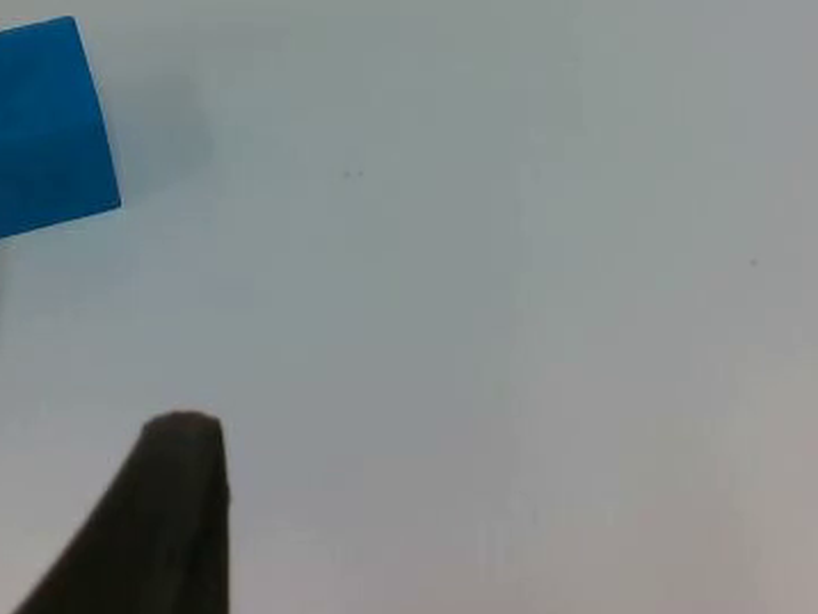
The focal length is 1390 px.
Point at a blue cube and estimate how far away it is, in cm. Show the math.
Pixel: (26, 126)
Endpoints: (2, 32), (50, 225)
Size in pixels = sqrt((50 - 2)**2 + (225 - 32)**2) = 199 px
Real size ~ 6.7 cm
Depth = focal length * real size / size in pixels = 1390 * 6.7 / 199 = 46.8 cm
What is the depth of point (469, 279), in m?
0.457
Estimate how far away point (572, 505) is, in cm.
40.6
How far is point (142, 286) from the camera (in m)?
0.460
